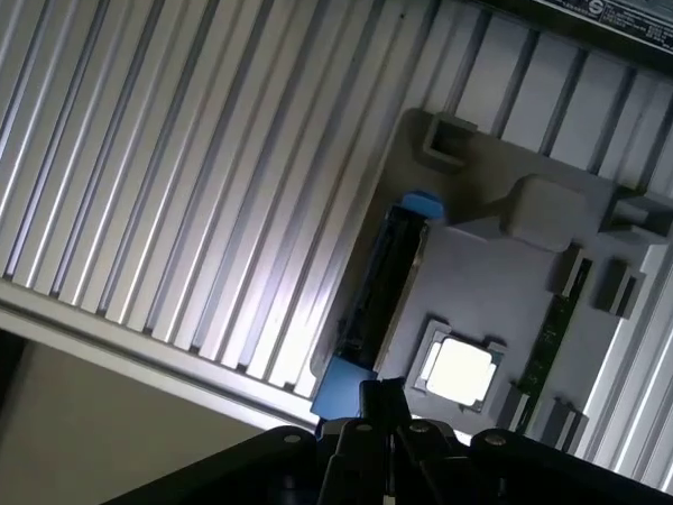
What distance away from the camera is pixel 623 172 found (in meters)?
0.342

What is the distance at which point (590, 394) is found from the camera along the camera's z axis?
1.125 feet

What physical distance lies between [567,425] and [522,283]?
0.111 metres

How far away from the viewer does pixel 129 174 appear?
35.2 centimetres

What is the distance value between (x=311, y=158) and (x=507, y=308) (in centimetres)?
19.1

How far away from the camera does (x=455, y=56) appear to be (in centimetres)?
34.3

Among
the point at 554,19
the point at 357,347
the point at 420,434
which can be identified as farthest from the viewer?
the point at 554,19

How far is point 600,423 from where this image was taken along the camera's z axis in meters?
0.344

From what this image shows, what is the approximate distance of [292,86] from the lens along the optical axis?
34.6 centimetres

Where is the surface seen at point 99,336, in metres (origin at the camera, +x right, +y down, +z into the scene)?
(-0.191, 0.067, 0.358)

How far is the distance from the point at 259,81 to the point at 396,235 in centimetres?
22.1

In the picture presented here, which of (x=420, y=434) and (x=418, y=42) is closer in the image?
(x=420, y=434)

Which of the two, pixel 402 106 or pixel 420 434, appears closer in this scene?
pixel 420 434

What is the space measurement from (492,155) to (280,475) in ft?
0.989

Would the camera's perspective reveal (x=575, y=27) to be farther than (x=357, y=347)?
Yes

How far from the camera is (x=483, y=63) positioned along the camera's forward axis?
13.48 inches

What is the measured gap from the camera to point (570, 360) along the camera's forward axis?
0.339m

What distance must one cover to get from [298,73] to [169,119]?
0.351ft

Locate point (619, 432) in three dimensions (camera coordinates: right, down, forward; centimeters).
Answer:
(22.6, 14.4, 34.4)

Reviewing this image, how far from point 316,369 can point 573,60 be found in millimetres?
314

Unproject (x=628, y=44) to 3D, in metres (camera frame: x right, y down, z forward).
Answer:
(0.222, -0.158, 0.332)

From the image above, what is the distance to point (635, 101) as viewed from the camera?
34.3 centimetres

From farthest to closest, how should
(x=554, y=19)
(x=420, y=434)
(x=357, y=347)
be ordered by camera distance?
(x=554, y=19) → (x=357, y=347) → (x=420, y=434)
